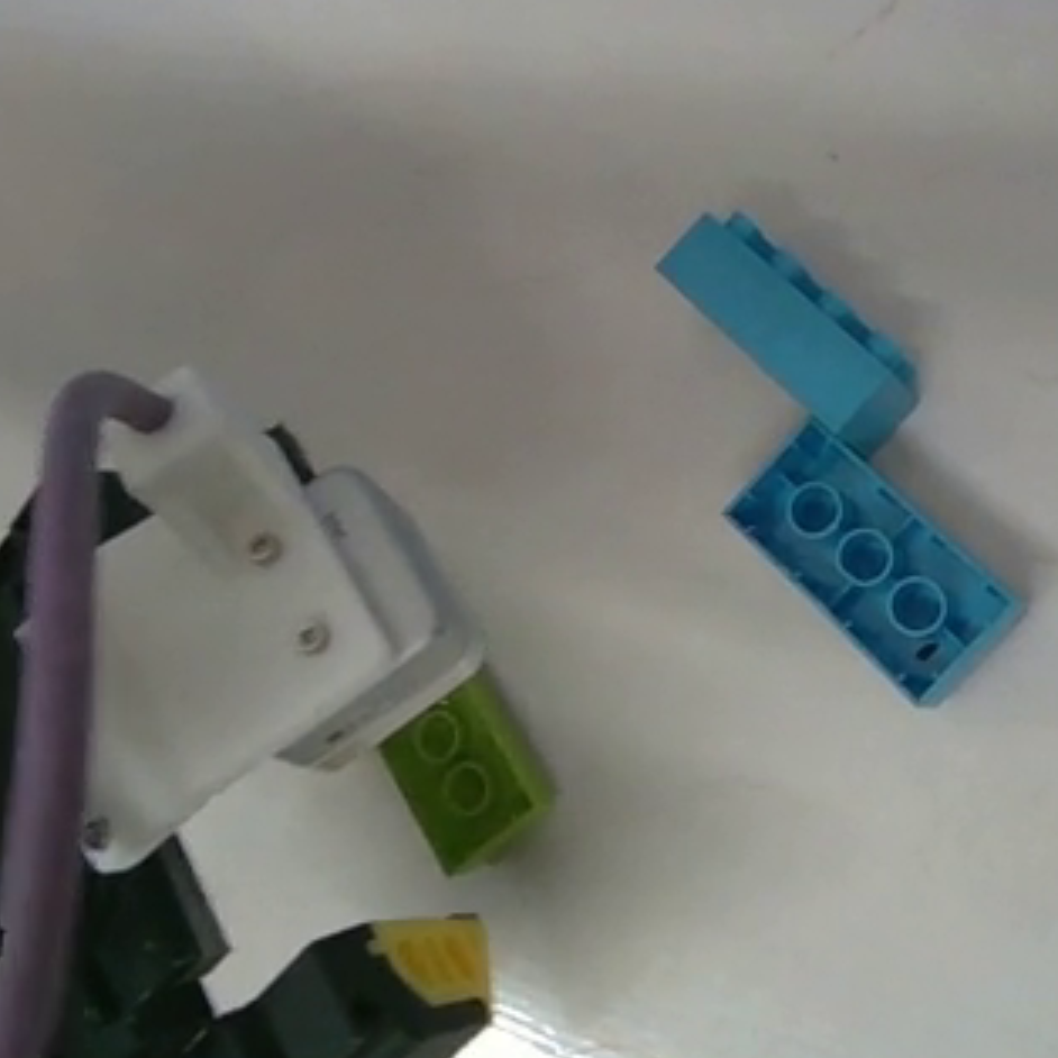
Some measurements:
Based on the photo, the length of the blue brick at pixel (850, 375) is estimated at 0.068 metres.
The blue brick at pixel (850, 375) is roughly 0.024 metres across.
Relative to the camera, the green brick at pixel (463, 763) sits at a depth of 0.342 metres.
